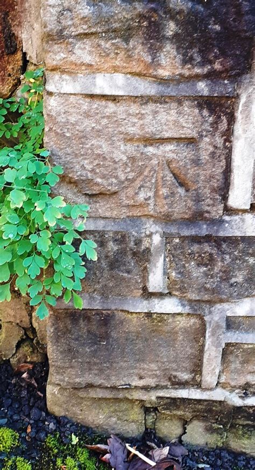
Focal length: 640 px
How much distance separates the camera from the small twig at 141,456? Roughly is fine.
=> 40 inches
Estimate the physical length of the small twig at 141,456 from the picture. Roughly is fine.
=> 2 inches
